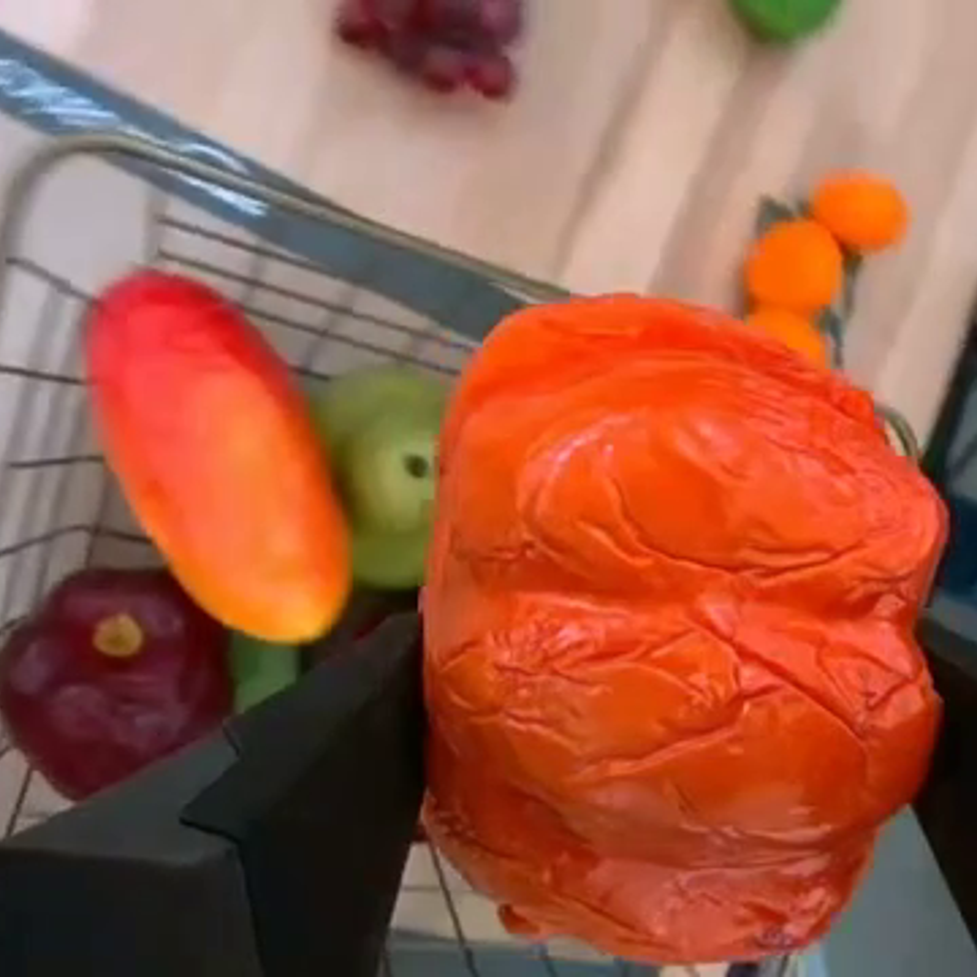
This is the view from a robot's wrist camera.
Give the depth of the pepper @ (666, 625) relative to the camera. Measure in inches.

3 in

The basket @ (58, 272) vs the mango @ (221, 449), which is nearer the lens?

the mango

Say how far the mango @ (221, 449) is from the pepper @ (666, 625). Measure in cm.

19 cm

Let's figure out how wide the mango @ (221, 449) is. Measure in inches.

2 in

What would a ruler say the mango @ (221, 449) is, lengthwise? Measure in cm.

12 cm

